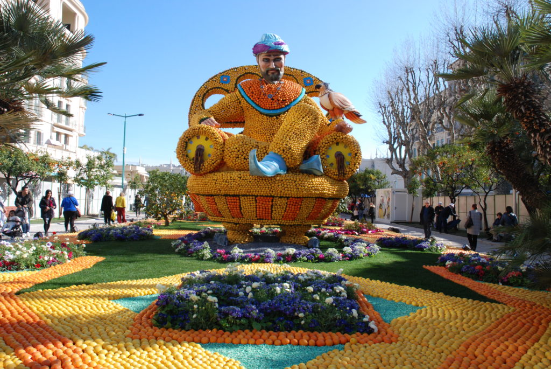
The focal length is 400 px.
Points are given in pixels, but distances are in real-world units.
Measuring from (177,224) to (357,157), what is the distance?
12122mm

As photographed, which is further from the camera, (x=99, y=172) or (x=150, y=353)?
(x=99, y=172)

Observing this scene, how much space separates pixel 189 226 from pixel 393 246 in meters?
9.26

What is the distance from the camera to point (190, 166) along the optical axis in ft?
29.2

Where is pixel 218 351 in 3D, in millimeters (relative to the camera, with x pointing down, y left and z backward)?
(1549, 527, -3756)

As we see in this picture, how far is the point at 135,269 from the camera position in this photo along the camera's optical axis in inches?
292

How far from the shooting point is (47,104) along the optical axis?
8.88m

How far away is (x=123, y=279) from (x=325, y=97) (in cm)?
608

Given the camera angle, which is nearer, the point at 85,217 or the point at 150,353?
the point at 150,353

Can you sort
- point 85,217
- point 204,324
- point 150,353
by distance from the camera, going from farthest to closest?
point 85,217 > point 204,324 > point 150,353

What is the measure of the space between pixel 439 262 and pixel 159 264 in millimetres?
5984

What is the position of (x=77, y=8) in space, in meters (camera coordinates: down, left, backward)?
(-14.95, 16.85, -34.47)

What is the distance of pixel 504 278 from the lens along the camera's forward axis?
715cm

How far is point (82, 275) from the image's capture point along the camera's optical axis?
6.80 metres

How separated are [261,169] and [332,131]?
2292 mm

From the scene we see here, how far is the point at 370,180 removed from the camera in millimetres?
39469

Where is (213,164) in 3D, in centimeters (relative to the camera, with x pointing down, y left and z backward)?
(-44, 134, -877)

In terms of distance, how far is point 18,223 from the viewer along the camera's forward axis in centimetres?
1131

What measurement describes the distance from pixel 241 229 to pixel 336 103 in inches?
147

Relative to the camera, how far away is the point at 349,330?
4258 mm

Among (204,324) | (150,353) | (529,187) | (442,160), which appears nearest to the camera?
(150,353)

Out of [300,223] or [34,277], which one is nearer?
[34,277]

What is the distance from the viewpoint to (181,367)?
11.0 ft
